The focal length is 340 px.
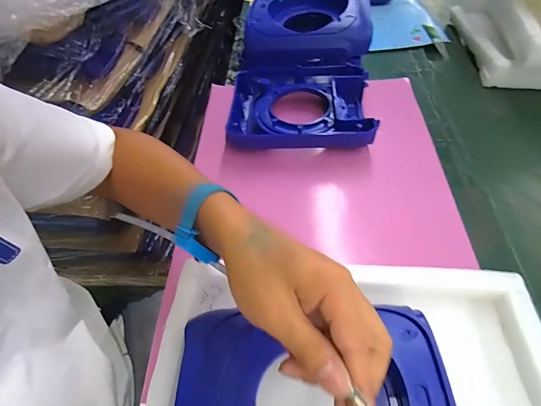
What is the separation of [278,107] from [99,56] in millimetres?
302

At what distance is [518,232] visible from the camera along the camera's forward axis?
1.484 feet

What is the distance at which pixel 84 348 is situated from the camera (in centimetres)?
37.0

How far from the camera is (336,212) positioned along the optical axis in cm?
50.7

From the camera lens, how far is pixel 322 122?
52.1cm

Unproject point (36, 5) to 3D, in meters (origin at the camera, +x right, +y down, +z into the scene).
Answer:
(-0.284, -0.241, 0.410)

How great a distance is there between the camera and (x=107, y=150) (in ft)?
1.159

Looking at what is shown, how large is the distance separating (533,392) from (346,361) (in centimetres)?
20.4

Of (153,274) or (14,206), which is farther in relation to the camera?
(153,274)

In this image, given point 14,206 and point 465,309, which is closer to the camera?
point 14,206

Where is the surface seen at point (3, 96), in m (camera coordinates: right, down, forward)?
(-0.228, -0.091, 0.288)

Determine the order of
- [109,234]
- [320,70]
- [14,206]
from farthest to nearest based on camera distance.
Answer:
[109,234] > [320,70] > [14,206]

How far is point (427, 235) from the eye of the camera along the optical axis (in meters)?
0.462

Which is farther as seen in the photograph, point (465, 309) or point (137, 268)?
point (137, 268)

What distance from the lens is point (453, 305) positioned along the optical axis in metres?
0.352

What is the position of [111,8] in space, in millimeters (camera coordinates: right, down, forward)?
(-260, -319, 552)

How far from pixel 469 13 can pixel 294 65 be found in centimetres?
50.3

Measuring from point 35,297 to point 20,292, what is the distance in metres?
0.017

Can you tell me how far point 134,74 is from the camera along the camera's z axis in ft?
2.031

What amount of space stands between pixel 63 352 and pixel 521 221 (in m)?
0.586

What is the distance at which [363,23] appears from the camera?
0.596 meters

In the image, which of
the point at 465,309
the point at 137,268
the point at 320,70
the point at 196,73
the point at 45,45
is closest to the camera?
the point at 465,309

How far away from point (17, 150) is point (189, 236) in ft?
0.502
